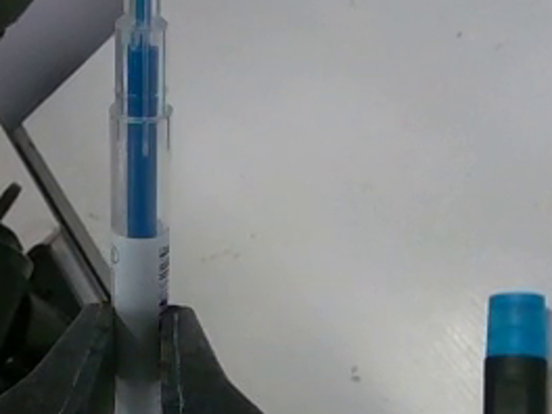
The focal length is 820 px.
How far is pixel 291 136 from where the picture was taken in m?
0.540

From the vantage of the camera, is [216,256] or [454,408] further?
[216,256]

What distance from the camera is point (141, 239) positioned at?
12.9cm

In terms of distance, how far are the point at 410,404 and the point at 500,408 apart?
48mm

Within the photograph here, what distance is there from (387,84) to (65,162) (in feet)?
0.865

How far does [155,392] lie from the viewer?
9.9 centimetres

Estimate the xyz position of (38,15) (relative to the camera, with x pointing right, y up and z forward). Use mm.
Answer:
(-206, 166, 694)

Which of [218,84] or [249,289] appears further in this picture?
[218,84]

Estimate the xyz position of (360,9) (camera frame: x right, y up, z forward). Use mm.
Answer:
(56, 134, 569)

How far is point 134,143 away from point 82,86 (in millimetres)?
578

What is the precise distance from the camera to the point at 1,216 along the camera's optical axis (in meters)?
0.577

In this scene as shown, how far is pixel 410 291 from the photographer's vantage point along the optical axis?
0.446 metres

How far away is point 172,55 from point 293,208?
0.658ft

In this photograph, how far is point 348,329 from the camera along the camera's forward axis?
1.478ft

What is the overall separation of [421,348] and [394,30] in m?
0.220

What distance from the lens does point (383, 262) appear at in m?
0.462

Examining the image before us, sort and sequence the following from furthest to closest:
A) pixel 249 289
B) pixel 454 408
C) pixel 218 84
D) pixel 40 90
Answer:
pixel 40 90, pixel 218 84, pixel 249 289, pixel 454 408

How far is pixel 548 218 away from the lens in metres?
0.433

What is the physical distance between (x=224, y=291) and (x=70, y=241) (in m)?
0.149

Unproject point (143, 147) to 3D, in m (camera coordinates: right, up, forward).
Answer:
(-0.020, 0.009, 0.124)

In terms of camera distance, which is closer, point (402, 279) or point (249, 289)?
point (402, 279)

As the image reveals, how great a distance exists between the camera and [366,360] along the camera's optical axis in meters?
0.437

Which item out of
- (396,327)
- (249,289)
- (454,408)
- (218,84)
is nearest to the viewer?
(454,408)
